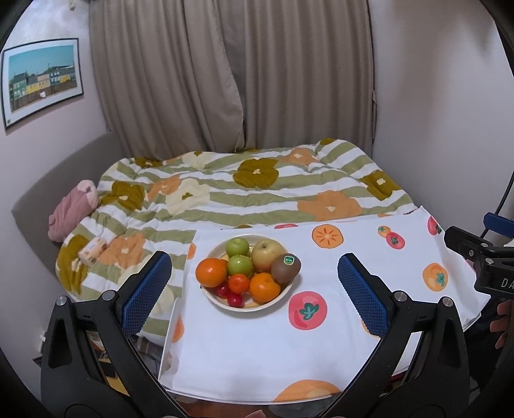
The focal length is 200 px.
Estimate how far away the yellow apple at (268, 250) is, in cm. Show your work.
Real size: about 6.9 cm
Edge pixels: (254, 267), (276, 241)
Size in pixels = sqrt((276 - 254)^2 + (267 - 241)^2) = 34 px
Depth = focal length * real size / size in pixels = 200 * 6.9 / 34 = 40.6 cm
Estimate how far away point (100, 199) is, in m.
0.88
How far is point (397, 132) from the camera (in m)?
1.02
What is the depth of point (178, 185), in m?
1.06
